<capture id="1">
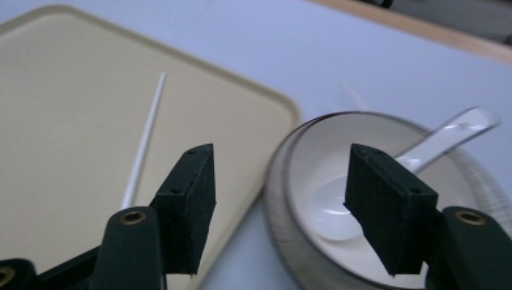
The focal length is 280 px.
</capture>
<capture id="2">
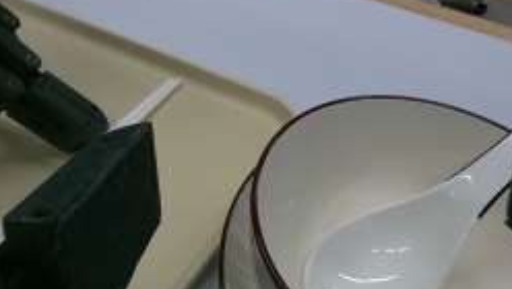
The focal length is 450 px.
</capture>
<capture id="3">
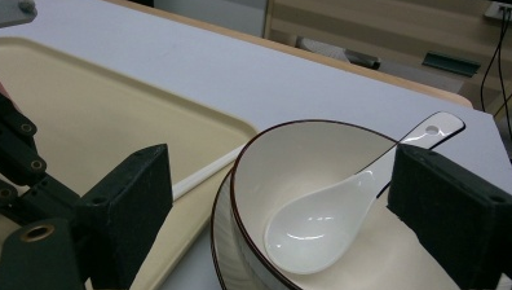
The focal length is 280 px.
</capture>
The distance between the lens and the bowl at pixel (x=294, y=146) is 0.172 metres.
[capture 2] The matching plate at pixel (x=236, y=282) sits 0.154 metres from the camera.
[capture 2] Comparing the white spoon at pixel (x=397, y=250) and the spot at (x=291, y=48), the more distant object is the spot at (x=291, y=48).
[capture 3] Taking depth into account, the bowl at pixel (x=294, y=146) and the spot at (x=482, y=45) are 1.312 metres apart.
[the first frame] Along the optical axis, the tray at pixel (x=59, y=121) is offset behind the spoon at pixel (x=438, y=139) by 0.090 metres.
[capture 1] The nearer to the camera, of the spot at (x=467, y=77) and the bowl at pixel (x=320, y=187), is the bowl at pixel (x=320, y=187).
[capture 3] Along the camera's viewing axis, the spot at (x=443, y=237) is 0.076 metres out.
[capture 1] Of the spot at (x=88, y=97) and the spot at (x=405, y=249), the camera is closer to the spot at (x=405, y=249).
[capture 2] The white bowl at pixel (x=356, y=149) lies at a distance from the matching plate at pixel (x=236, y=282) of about 0.067 metres.
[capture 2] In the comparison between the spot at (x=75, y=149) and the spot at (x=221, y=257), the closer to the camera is the spot at (x=221, y=257).
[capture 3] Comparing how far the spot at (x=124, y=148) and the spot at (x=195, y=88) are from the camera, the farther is the spot at (x=195, y=88).
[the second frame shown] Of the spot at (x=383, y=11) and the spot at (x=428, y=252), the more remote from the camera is the spot at (x=383, y=11).
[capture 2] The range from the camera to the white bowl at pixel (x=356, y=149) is 0.176 metres.
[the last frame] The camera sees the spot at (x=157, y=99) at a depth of 0.297 metres.
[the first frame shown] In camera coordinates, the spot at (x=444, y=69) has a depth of 0.350 metres.
